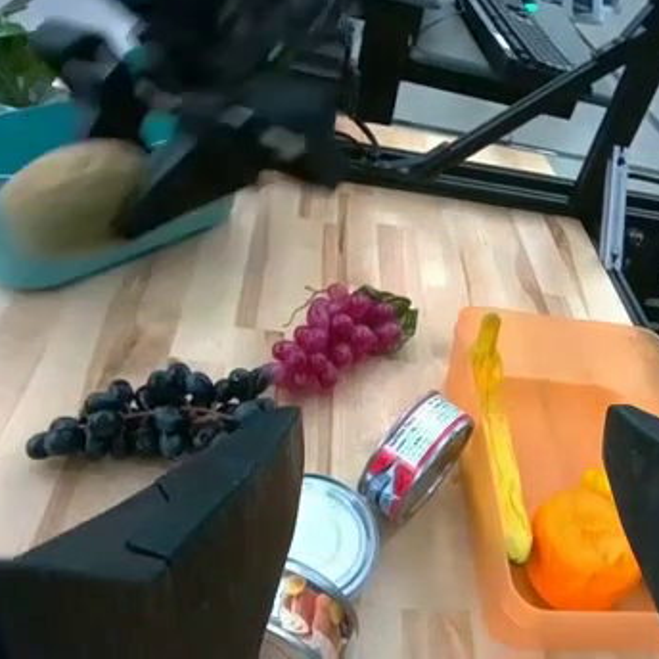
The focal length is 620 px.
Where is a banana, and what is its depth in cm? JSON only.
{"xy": [487, 364], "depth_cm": 46.2}
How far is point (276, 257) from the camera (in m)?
0.618
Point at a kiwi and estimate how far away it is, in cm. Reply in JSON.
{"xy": [66, 192], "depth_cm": 28.0}
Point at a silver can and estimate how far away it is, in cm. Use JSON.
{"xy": [416, 456], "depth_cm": 37.7}
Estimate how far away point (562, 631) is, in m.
0.361
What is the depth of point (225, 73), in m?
0.313
